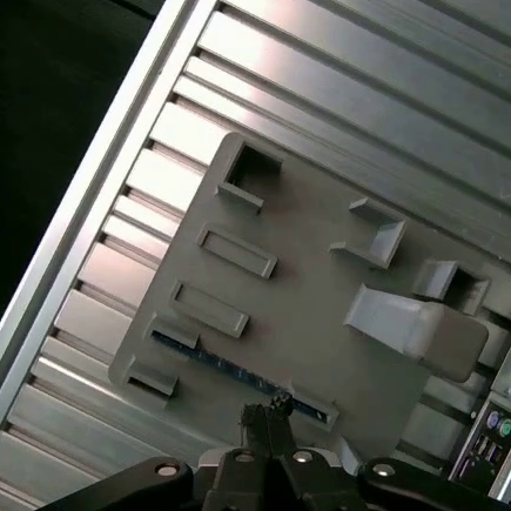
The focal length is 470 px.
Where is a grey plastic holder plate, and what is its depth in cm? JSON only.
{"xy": [263, 306], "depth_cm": 34.5}
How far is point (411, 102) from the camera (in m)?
0.36
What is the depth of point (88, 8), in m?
1.19
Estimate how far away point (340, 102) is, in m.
0.36
